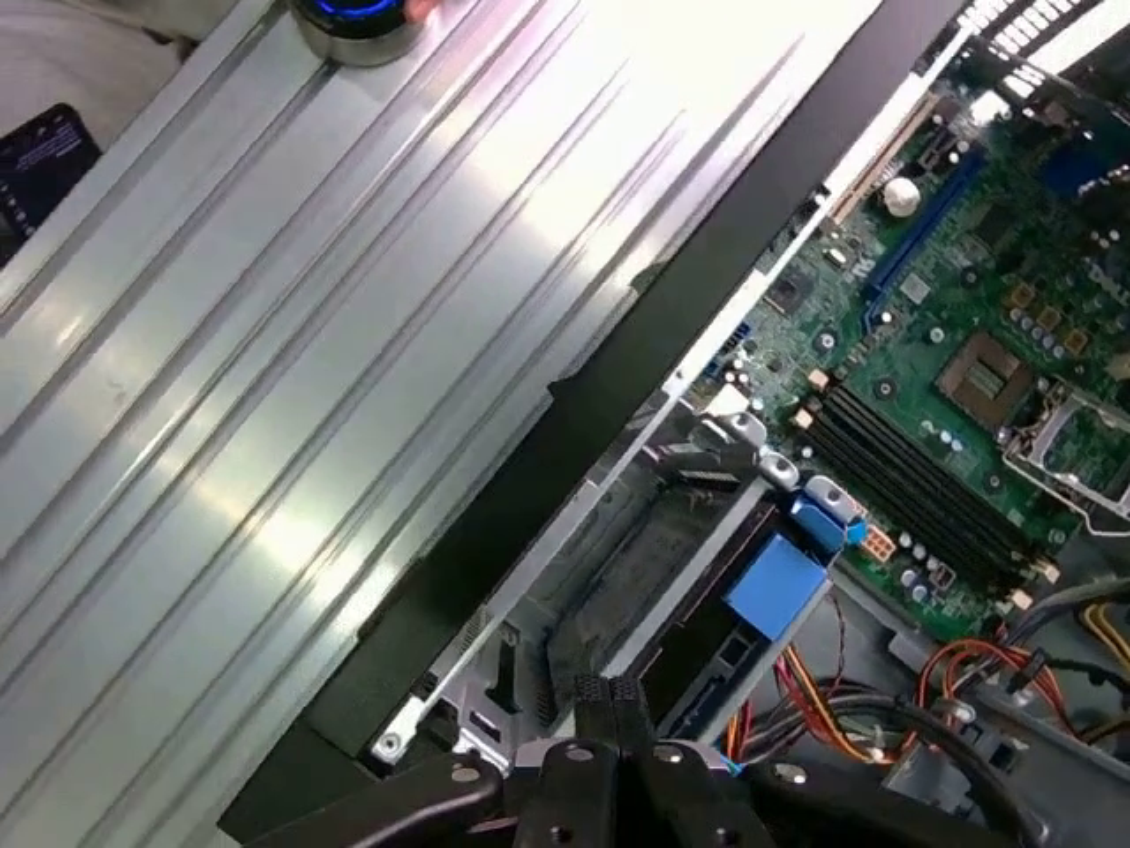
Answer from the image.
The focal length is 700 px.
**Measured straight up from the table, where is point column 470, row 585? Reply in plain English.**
Its height is 17.6 cm.

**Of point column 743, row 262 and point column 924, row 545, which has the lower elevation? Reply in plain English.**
It's point column 924, row 545.

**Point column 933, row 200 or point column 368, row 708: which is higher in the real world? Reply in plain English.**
It's point column 368, row 708.

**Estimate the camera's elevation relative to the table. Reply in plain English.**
It's 36.4 cm up.

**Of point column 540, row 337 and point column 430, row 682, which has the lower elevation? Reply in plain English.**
Point column 540, row 337 is lower.

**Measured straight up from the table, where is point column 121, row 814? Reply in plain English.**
Its height is 0.0 cm.

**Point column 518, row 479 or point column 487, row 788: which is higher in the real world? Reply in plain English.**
Point column 487, row 788 is higher.

